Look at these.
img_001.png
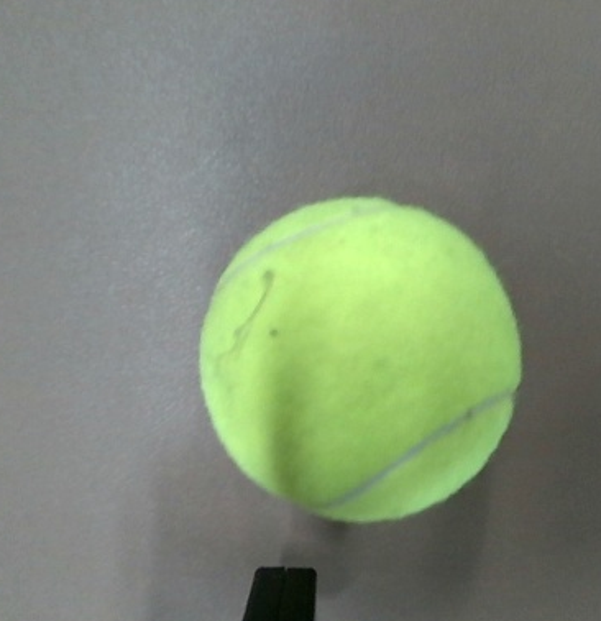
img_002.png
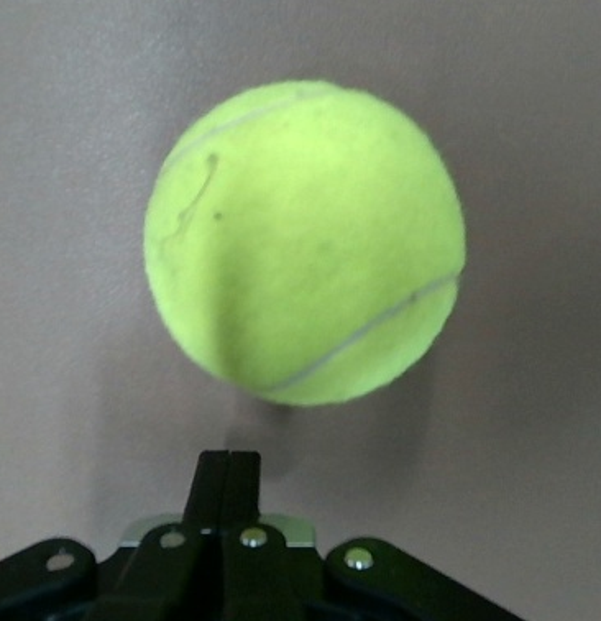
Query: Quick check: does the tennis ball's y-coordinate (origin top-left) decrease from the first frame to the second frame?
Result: Yes
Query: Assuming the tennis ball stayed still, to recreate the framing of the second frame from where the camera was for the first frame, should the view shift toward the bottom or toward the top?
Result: Toward the bottom
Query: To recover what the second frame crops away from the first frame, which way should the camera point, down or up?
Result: Up
